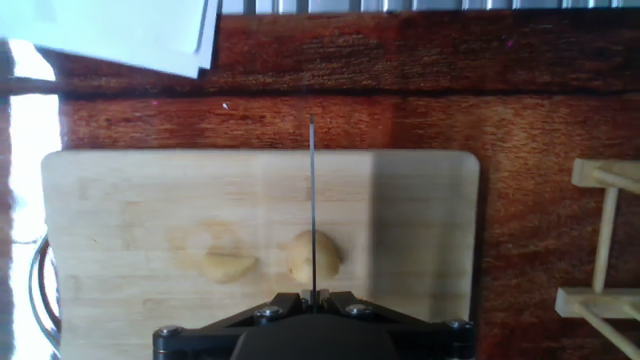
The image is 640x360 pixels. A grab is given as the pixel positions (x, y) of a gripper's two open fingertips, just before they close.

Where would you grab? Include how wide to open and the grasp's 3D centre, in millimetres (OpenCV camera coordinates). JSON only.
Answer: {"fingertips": [[229, 245], [229, 291]], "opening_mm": 37, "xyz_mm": [-73, 72, 354]}

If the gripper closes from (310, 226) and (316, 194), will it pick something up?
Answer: No

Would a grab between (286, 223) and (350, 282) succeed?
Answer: Yes

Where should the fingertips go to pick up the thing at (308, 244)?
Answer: [[296, 210], [330, 210]]

